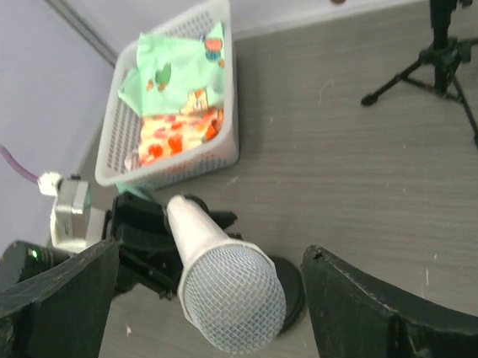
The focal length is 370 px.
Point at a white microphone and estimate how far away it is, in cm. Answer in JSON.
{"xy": [231, 294], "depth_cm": 15.0}
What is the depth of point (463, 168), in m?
0.427
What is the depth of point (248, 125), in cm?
63.1
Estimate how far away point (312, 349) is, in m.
0.429
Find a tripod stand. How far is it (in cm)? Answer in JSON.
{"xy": [447, 54], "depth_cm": 40.2}
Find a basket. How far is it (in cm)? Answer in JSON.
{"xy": [216, 155], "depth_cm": 55.7}
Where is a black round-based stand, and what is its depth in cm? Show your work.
Position in the image: (287, 273)
Endpoints: (285, 258), (294, 324)
Size in pixels = √((294 − 285)² + (324 − 258)²) = 67 px
Physical size ≈ 8.5 cm
Depth = focal length × physical size / size in pixels = 370 × 8.5 / 67 = 46.9 cm
